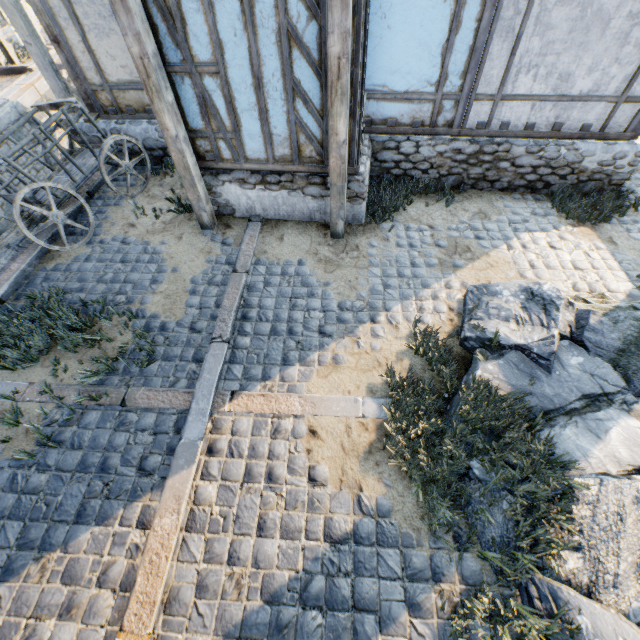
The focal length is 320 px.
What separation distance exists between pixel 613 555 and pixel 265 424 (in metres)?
3.66

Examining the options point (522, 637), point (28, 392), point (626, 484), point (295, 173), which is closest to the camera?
point (522, 637)

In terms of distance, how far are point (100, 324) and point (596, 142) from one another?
30.3 ft

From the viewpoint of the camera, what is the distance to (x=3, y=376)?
15.0ft

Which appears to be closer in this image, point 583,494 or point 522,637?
point 522,637

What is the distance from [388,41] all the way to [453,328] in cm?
484

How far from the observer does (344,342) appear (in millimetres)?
4684

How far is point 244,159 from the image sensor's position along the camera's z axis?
564 centimetres

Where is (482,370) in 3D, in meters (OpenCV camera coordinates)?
(2.01, 0.62, 3.96)

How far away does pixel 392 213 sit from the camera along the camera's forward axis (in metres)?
6.16

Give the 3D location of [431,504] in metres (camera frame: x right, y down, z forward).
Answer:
(1.17, 1.93, 3.35)

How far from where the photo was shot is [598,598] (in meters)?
2.88

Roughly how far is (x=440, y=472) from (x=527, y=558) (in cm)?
100

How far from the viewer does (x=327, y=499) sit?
3.49 meters

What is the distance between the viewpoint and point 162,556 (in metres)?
3.19

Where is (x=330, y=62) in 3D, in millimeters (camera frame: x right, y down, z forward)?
(129, -3164, 3932)

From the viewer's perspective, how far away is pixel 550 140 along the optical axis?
19.7 feet

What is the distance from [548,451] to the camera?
11.2 ft

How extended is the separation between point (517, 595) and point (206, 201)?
6.86 meters

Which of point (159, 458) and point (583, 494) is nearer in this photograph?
point (583, 494)

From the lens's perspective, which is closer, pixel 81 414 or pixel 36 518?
pixel 36 518

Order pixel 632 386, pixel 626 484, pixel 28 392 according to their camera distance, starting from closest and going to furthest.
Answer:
pixel 626 484 < pixel 632 386 < pixel 28 392

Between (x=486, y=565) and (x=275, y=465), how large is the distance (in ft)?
7.61
